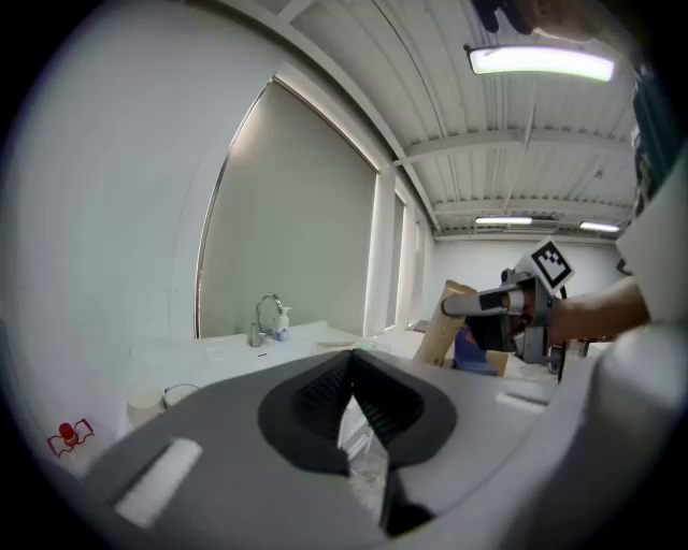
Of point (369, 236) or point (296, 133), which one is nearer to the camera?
point (296, 133)

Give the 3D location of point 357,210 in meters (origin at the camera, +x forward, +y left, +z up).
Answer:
(1.617, -0.124, 0.658)

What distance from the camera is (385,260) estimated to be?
1808 millimetres

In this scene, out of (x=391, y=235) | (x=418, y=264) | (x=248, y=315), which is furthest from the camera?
(x=418, y=264)

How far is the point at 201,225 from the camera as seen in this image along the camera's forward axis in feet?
1.62

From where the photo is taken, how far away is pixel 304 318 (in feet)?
3.70

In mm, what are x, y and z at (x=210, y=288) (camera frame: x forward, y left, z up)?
(644, 649, -74)

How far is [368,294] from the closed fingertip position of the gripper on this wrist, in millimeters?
1765

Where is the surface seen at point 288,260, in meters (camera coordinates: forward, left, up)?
(1.005, 0.364, 0.081)

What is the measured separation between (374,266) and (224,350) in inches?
62.76

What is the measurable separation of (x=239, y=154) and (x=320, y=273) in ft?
3.14

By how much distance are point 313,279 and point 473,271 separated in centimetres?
445.5

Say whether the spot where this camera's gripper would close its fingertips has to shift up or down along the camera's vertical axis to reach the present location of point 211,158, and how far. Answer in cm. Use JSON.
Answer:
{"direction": "up", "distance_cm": 53.3}

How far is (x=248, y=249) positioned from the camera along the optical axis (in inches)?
31.42

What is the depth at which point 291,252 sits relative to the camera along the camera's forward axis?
102.2cm

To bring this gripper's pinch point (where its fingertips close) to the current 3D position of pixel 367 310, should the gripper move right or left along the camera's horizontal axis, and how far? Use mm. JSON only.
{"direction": "right", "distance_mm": 244}

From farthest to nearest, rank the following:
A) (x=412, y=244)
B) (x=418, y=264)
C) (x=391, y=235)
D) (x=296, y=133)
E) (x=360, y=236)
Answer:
(x=418, y=264)
(x=412, y=244)
(x=391, y=235)
(x=360, y=236)
(x=296, y=133)

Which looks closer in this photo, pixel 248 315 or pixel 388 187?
pixel 248 315

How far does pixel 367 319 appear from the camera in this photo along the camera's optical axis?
1.84 m

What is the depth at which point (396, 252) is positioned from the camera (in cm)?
252.8

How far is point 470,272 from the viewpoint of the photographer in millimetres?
3736

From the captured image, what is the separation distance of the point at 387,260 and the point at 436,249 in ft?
10.63

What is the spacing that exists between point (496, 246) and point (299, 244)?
4.99 metres

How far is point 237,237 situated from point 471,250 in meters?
5.03

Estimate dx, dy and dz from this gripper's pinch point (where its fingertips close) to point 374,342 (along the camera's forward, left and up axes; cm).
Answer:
(75.9, -15.7, -33.9)

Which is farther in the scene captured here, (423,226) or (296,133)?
(423,226)

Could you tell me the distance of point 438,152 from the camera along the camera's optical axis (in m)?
1.49
